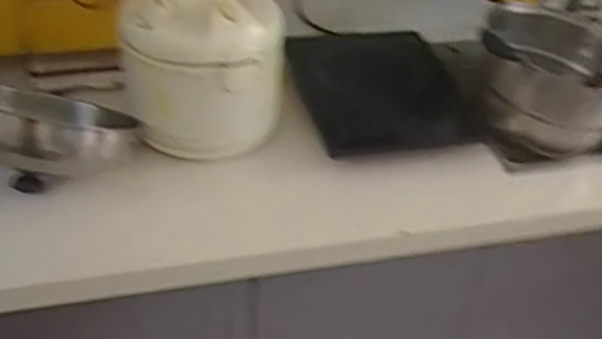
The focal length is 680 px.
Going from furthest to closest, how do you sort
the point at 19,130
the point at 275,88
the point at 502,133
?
the point at 502,133, the point at 275,88, the point at 19,130

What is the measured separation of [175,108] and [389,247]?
367 mm

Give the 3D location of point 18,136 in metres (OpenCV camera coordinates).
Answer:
(-0.345, -0.039, 0.838)

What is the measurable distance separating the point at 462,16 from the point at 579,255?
595 mm

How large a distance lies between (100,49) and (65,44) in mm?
59

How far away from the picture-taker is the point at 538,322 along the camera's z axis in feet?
5.067

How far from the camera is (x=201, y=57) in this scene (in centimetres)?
94.9

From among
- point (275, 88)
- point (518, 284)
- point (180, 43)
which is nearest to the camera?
point (180, 43)

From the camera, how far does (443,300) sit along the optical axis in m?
1.483

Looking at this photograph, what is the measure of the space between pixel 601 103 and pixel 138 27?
0.745 metres

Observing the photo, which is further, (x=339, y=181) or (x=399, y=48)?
(x=399, y=48)

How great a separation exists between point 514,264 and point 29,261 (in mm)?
1026

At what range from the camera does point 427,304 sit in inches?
58.22

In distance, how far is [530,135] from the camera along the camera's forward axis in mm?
1157

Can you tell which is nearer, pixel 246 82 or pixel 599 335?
pixel 246 82

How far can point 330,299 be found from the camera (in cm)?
139.5

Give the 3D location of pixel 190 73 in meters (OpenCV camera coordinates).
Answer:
(-0.153, -0.131, 0.958)

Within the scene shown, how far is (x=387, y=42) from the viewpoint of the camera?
4.276 ft

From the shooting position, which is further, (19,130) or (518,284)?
(518,284)

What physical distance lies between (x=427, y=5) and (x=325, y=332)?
736mm

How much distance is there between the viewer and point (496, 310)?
4.949 feet

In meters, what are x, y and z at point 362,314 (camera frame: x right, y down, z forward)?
(0.133, 0.314, 1.438)

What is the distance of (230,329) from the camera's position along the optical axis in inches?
52.44
